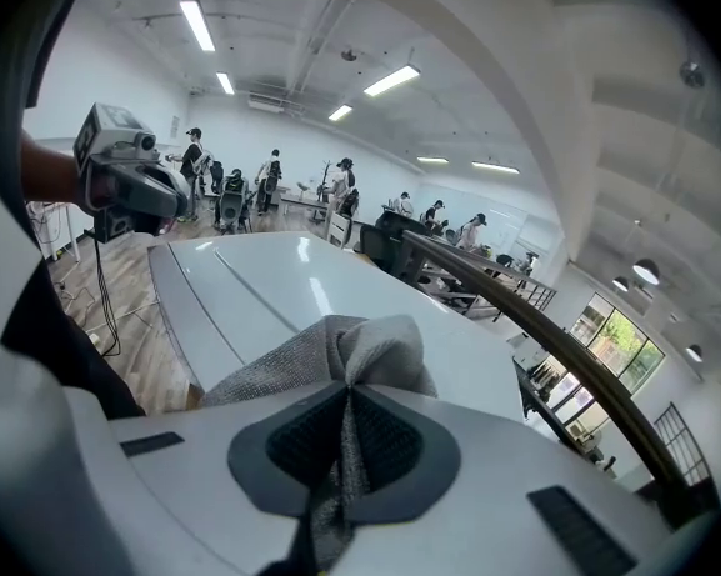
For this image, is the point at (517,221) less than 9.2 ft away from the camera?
no

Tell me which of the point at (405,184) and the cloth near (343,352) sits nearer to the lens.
the cloth near (343,352)

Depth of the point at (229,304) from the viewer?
0.5 ft

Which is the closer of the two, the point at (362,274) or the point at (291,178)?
the point at (362,274)

